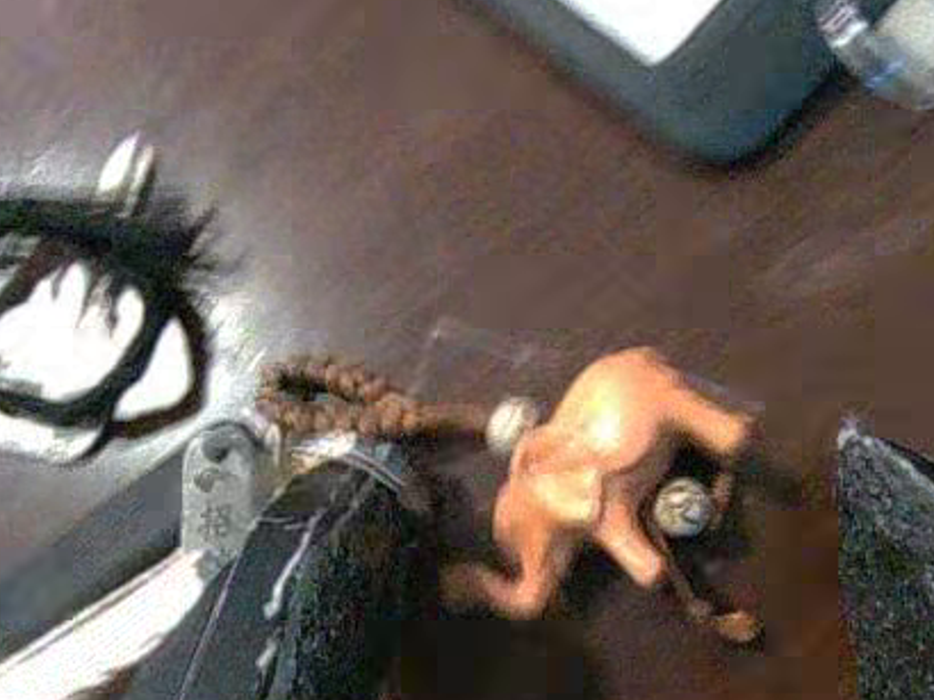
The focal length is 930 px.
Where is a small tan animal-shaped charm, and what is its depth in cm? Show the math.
Location: (588, 468)
Edge pixels: (526, 616), (677, 372)
Size in the image = √((677 − 526)² + (616 − 372)²) = 287 px
Physical size ≈ 3.4 cm
Depth = focal length × physical size / size in the image = 930 × 3.4 / 287 = 11.0 cm
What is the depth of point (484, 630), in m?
0.11
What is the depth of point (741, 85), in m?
0.12
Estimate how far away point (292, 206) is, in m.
0.13
